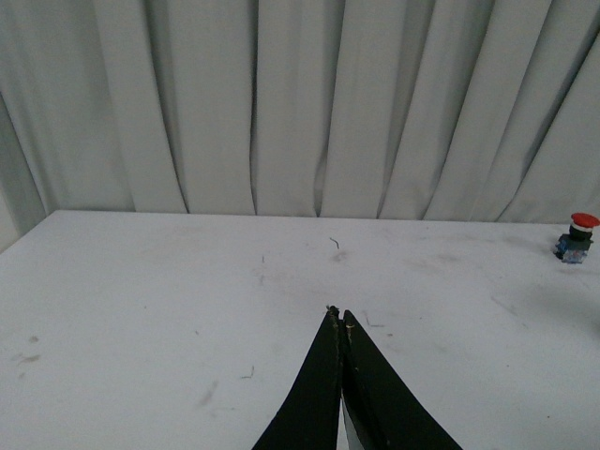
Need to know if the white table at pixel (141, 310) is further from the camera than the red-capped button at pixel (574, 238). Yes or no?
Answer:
no
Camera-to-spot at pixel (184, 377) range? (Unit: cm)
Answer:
around 38.4 cm
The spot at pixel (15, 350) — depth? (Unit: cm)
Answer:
around 40.7 cm
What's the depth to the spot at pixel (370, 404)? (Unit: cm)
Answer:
around 6.7 cm
